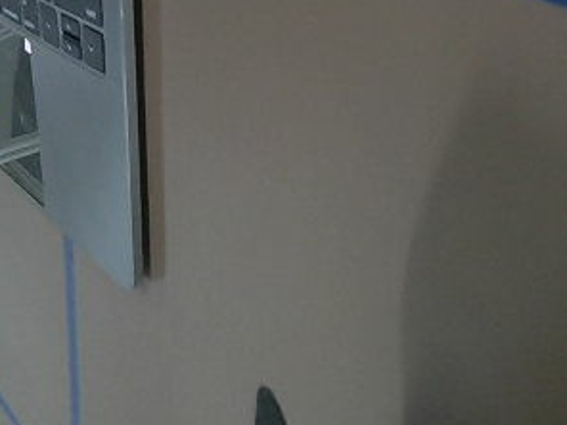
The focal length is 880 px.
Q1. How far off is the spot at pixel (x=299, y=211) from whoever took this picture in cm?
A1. 27.0

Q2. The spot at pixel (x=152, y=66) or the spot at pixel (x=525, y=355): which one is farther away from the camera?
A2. spot at pixel (x=152, y=66)

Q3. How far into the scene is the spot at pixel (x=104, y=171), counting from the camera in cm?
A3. 36.0

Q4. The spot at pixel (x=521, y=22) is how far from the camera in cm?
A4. 18.8

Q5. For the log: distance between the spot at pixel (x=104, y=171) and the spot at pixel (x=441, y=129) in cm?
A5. 18.3

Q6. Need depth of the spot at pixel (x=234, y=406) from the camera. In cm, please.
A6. 34.0

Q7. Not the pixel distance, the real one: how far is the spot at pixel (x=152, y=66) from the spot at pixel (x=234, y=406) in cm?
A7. 13.2

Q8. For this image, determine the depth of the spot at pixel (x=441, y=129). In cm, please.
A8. 21.6

